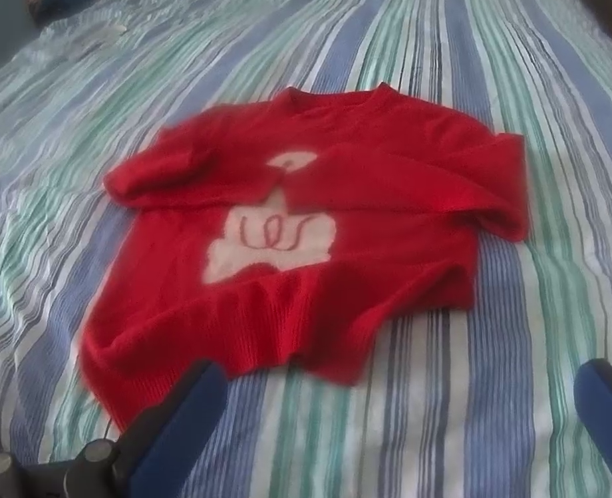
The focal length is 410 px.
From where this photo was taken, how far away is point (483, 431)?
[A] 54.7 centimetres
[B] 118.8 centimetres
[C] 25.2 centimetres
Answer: [C] 25.2 centimetres
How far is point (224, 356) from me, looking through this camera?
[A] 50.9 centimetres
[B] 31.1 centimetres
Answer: [B] 31.1 centimetres
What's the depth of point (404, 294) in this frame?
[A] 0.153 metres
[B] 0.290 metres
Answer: [B] 0.290 metres
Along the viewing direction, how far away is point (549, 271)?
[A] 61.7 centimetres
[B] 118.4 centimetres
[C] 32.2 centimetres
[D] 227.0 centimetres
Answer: [C] 32.2 centimetres
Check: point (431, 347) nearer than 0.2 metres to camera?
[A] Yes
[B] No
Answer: [B] No
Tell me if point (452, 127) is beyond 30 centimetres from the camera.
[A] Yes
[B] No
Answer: [A] Yes
